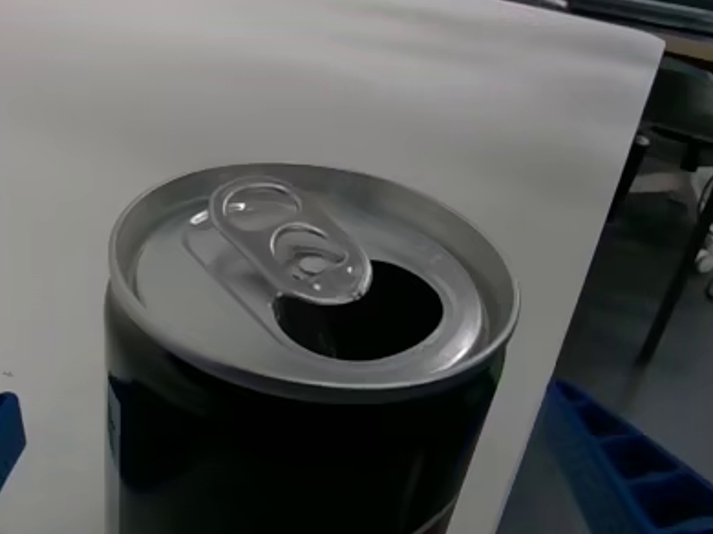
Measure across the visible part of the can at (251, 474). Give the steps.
Physical size ≈ 4.7 cm
Edge pixels: (106, 474), (465, 474)
Apparent size = 465 - 106 = 359 px
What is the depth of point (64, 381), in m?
0.212
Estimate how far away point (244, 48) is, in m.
0.542
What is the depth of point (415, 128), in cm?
43.3
